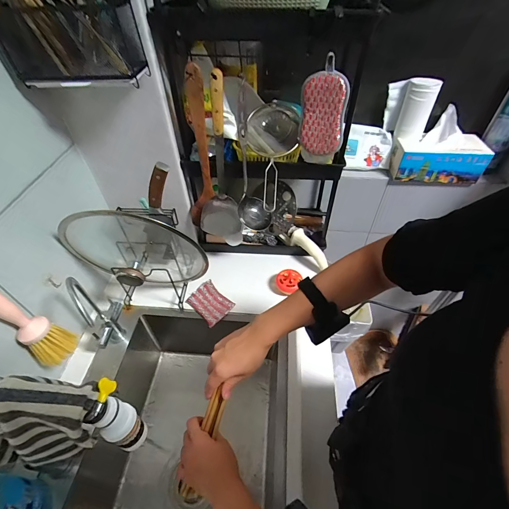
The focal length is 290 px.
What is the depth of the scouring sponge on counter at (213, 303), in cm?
75.1
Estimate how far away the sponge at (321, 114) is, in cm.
55.4
